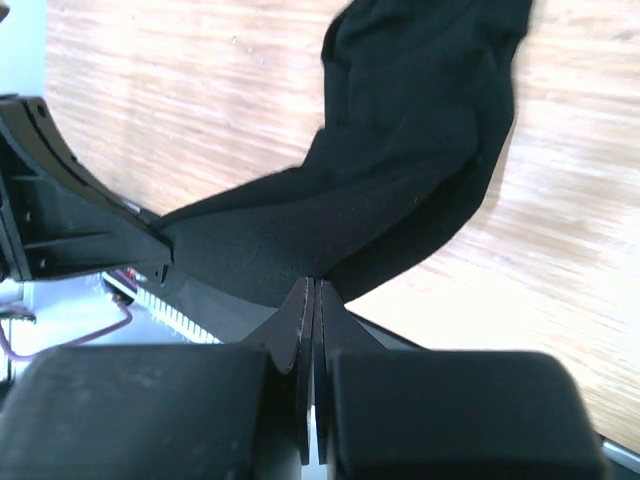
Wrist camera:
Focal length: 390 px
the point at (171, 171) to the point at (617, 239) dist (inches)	17.2
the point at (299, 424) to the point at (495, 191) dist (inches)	10.3
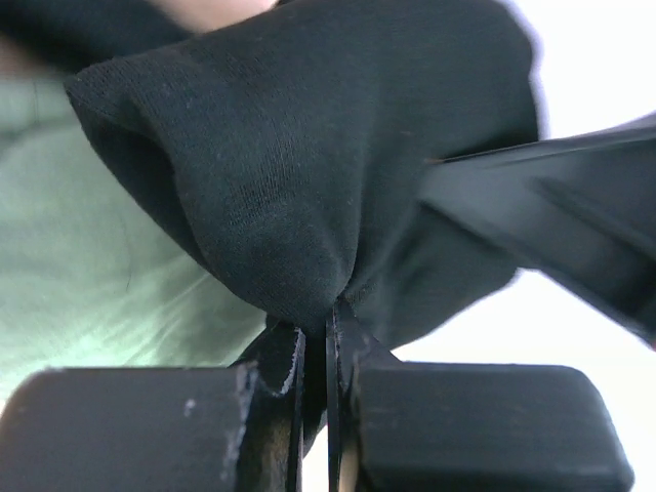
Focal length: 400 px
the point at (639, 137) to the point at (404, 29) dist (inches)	2.9
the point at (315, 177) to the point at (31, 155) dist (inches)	3.4
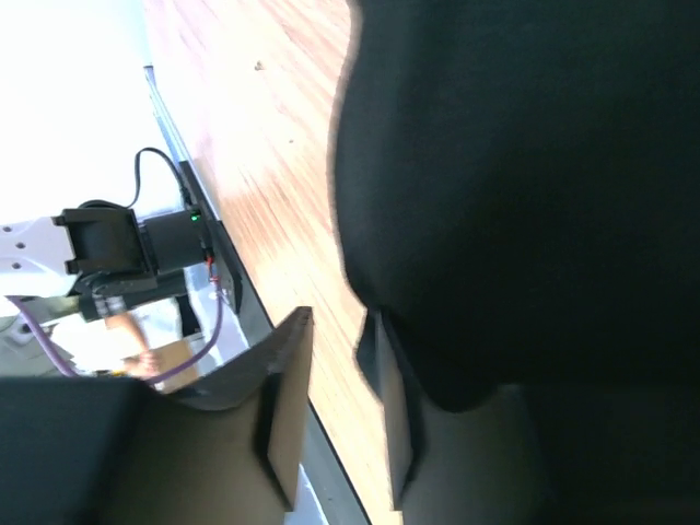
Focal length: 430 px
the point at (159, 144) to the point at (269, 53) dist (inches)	23.0
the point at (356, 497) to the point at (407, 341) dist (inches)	9.8
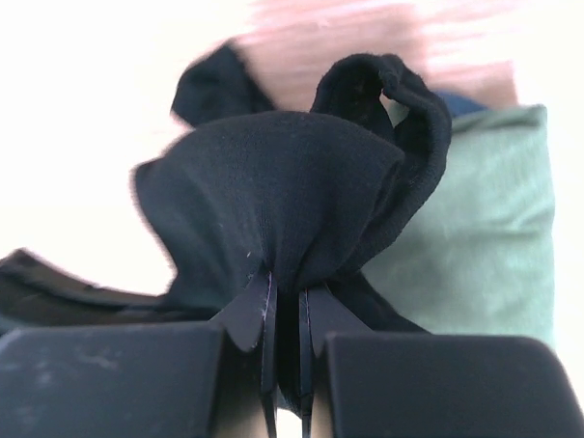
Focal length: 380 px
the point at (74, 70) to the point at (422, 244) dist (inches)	11.3
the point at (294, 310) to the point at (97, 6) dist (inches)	10.6
